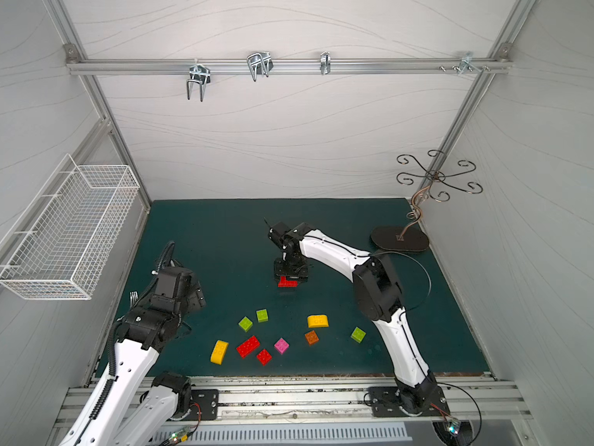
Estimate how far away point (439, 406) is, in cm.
74.5
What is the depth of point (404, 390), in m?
0.677
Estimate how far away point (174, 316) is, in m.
0.550
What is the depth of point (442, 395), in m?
0.764
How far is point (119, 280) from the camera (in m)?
1.048
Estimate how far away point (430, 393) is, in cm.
66.7
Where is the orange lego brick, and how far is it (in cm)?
(312, 337), 85.3 cm
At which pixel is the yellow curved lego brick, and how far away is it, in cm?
(314, 320), 88.7 cm
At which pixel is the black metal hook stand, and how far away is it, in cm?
(389, 237), 110.0 cm
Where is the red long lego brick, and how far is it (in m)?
(246, 348), 0.826 m
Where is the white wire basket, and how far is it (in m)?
(61, 243), 0.699 m
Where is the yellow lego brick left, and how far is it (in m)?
(221, 347), 0.832 m
